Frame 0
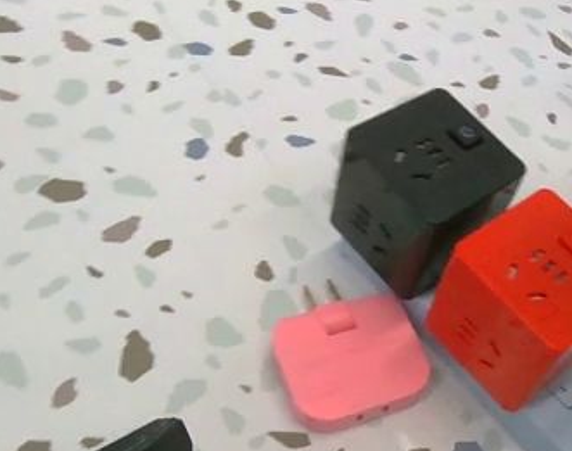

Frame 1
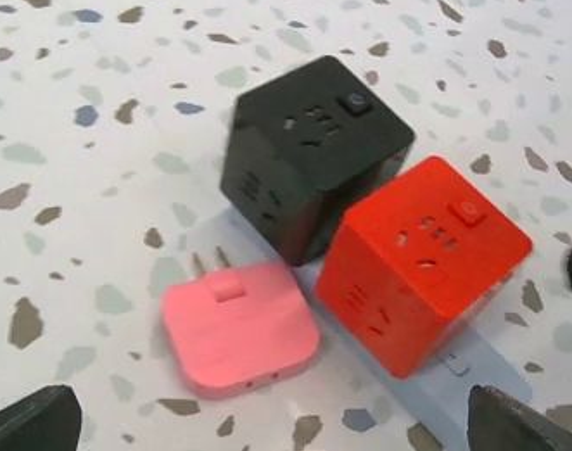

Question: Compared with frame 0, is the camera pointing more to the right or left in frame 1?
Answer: Right.

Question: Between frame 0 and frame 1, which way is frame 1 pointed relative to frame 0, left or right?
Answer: Right.

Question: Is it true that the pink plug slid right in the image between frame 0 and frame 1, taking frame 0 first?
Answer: No.

